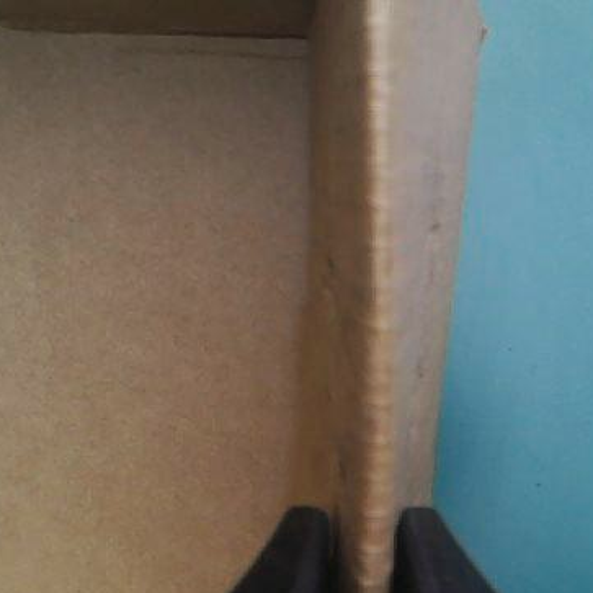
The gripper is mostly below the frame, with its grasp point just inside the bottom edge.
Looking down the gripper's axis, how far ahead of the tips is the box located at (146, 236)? 79 millimetres from the fingertips.
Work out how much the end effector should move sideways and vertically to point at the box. Roughly 49 millimetres left and 33 millimetres up.
